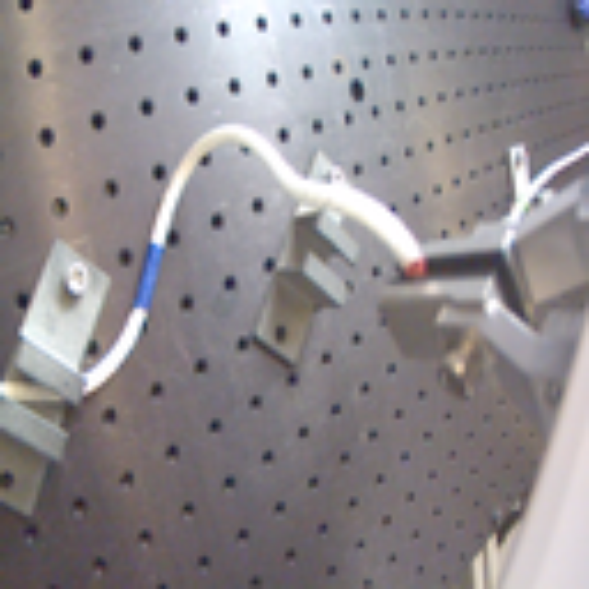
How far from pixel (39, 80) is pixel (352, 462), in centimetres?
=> 23.5
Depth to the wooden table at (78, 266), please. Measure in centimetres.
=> Not in frame.
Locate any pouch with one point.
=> Can't see any pouch.
